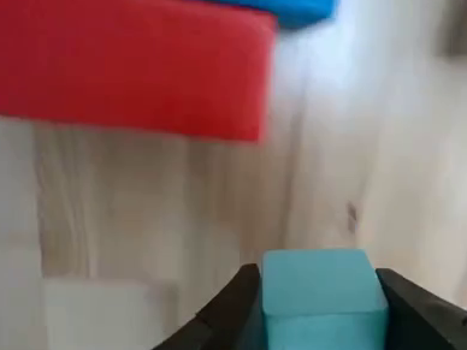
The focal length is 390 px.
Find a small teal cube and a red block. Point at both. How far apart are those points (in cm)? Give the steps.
Small teal cube: at (321, 314), depth ≈ 8.5 cm
Red block: at (122, 61), depth ≈ 8.3 cm
Gap across the image ≈ 7.0 cm
Depth gap = 8.5 − 8.3 = 0.2 cm
Total distance = √(gap across the image² + depth gap²) = √(7.0² + 0.2²) = 7.0 cm
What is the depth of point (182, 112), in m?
0.089
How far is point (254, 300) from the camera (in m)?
0.084
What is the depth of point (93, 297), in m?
0.130
